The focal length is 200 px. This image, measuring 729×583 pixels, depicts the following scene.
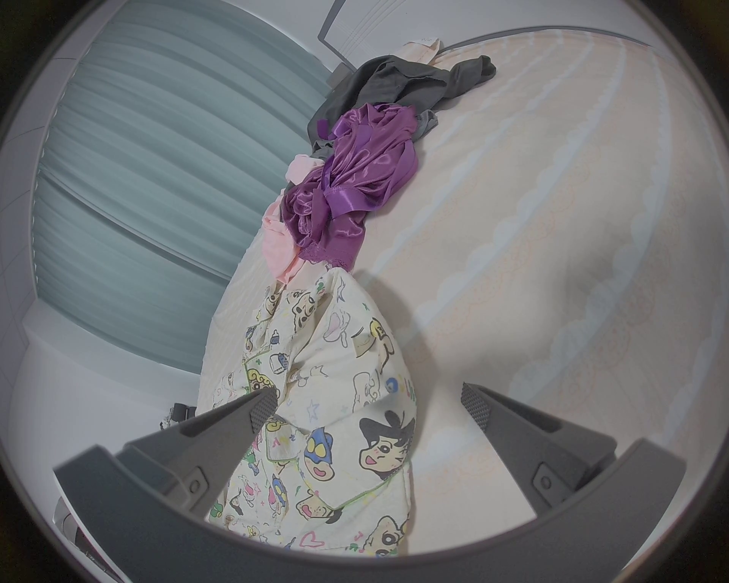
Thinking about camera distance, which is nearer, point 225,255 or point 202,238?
point 202,238

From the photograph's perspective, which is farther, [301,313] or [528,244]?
[301,313]

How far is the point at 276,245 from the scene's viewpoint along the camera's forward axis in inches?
13.54

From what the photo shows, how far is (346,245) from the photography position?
9.29 inches

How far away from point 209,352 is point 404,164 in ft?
4.062

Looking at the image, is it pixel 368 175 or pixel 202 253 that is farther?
pixel 202 253

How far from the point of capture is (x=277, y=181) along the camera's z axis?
1212mm

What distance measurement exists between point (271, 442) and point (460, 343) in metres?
0.231

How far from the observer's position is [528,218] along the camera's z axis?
0.353 feet

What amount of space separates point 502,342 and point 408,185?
0.200 meters

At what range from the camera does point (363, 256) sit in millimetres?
221

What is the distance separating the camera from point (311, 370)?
0.617ft

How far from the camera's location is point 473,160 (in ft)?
0.523

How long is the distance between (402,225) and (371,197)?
0.201 feet

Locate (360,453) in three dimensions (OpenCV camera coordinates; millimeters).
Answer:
(-2, 99, 101)

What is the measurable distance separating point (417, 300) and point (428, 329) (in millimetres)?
26

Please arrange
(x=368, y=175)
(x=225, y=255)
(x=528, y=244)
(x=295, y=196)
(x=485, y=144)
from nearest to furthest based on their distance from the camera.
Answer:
(x=528, y=244), (x=485, y=144), (x=368, y=175), (x=295, y=196), (x=225, y=255)

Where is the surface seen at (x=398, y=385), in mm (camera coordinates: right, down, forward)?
(20, 56, 111)

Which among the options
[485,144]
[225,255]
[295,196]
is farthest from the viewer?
[225,255]

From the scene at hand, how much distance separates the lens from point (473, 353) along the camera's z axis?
106 millimetres

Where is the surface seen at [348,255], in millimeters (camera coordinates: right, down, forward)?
(-19, -43, 230)

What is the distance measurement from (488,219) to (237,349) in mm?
576

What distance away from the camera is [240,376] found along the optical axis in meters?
0.308
